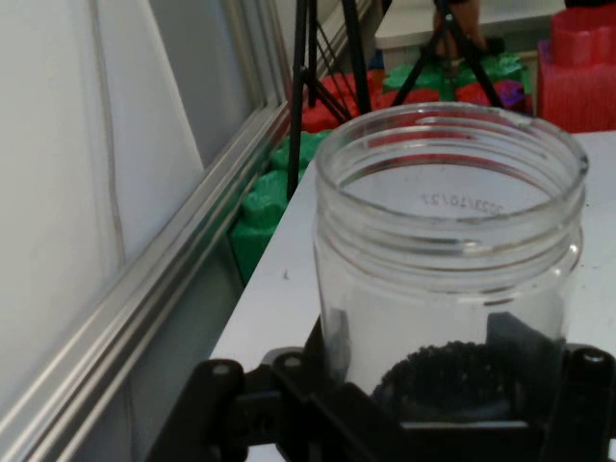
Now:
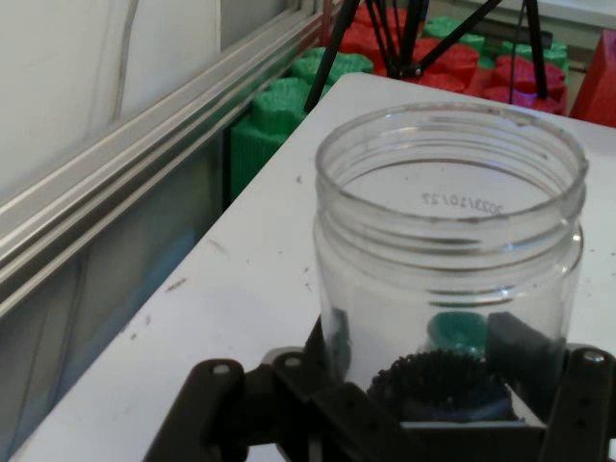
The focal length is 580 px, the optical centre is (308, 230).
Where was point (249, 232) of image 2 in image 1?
[249, 337]
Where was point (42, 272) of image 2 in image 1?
[89, 421]
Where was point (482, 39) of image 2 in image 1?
[438, 78]
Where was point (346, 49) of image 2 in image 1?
[315, 128]
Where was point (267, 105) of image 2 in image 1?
[254, 205]
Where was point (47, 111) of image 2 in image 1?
[62, 278]
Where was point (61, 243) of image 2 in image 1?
[98, 391]
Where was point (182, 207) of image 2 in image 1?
[209, 313]
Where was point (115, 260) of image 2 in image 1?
[159, 382]
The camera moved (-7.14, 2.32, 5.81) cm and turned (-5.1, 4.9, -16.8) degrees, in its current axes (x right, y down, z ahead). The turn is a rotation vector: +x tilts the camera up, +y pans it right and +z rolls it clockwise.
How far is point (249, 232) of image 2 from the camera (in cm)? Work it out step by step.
Same point in image 1: (249, 337)
Lens distortion: small
Corrected for the turn = (249, 337) rotated by (5.1, -4.9, 16.8) degrees = (179, 257)
Shift in x = 179 - 249 = -70 px
Pixels from centre = 179 - 308 = -129 px
Depth = (focal length * move right - pixels from centre * move ahead) / shift = (580 * (-7.14) - (-129) * 5.81) / (-70) = (-4141.2 - (-749.49)) / (-70) = -3391.71 / (-70) = 48.5 cm
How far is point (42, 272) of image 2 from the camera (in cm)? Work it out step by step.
Same point in image 1: (89, 421)
Lens distortion: small
Corrected for the turn = (89, 421) rotated by (5.1, -4.9, 16.8) degrees = (-4, 293)
Shift in x = -4 - 42 = -46 px
Pixels from centre = -4 - 308 = -312 px
Depth = (focal length * move right - pixels from centre * move ahead) / shift = (580 * (-7.14) - (-312) * 5.81) / (-46) = (-4141.2 - (-1812.72)) / (-46) = -2328.48 / (-46) = 50.6 cm
